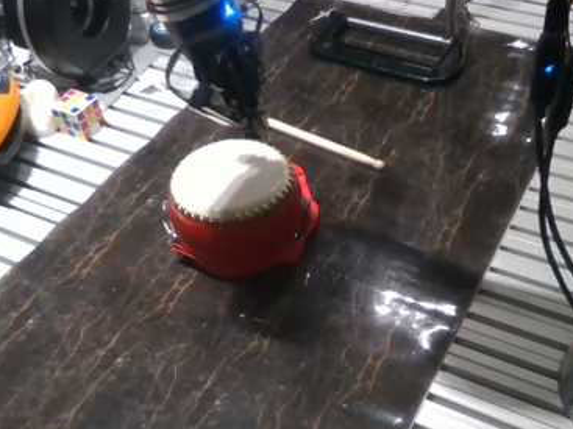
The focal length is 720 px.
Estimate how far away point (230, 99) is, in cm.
79.5
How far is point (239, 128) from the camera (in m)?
0.830
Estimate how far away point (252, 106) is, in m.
0.829
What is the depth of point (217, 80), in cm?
76.2
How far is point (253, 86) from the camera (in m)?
0.815
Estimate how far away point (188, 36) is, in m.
0.719
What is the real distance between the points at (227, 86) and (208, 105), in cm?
3.9
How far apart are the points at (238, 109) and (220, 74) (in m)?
0.051
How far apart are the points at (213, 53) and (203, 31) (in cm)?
2.5
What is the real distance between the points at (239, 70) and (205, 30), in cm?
8.3
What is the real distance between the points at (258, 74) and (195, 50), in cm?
10.4
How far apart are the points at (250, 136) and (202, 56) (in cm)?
12.4
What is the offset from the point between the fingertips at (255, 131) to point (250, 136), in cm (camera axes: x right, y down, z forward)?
-0.3, 0.9, -1.8
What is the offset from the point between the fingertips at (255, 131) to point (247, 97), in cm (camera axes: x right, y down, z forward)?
-0.5, -3.3, -3.1
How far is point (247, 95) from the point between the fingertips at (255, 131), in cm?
4.7
